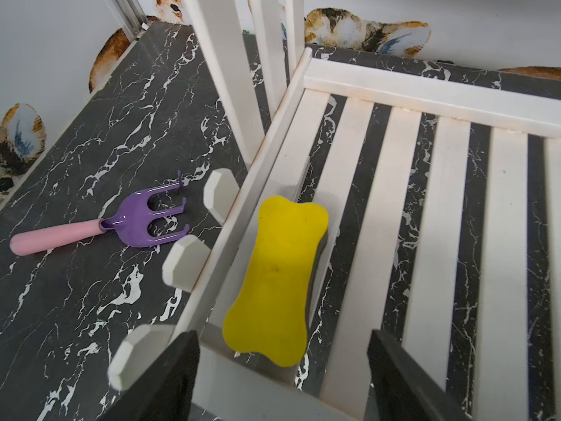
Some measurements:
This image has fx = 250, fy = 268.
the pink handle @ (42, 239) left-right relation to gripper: Left.
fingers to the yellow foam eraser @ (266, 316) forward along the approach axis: 1.9 centimetres.
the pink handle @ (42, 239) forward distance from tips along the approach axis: 18.2 centimetres.
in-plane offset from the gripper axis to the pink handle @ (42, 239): 29.2 centimetres left, then 8.3 centimetres down.
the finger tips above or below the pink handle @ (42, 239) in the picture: Below.
